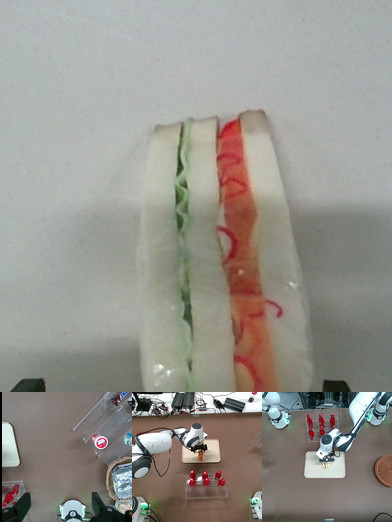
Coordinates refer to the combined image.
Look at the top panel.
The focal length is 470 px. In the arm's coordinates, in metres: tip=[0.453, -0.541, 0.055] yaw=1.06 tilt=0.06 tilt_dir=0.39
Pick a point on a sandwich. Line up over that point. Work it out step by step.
Sandwich: pixel (220, 304)
Going straight down, the gripper lands at: (187, 387)
Offset right in the picture ≈ 0.011 m
Offset up in the picture ≈ 0.035 m
Picture right, in the arm's axes = (cos(yaw), sin(yaw)) = (cos(1.06), sin(1.06)) = (0.489, 0.872)
Picture up, in the arm's axes = (-sin(yaw), cos(yaw)) = (-0.872, 0.489)
Move = offset right × picture right + offset up × picture up = 0.011 × (0.489, 0.872) + 0.035 × (-0.872, 0.489) = (-0.025, 0.027) m
Goal = tip + move = (0.453, -0.541) + (-0.025, 0.027) = (0.428, -0.514) m
Length of the move = √((-0.025)² + 0.027²) = 0.037 m
Lined up to begin with (within 0.02 m)? 0.037 ≥ 0.02, so no
